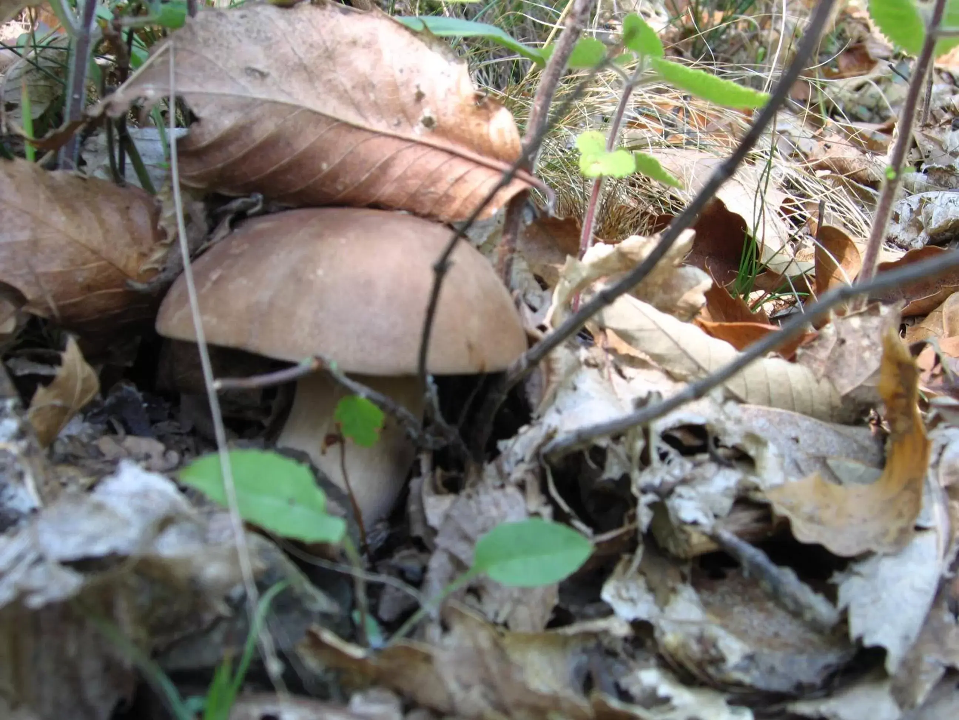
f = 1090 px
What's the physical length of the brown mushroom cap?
8.5 cm
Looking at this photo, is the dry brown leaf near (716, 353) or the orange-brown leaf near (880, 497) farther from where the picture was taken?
the dry brown leaf
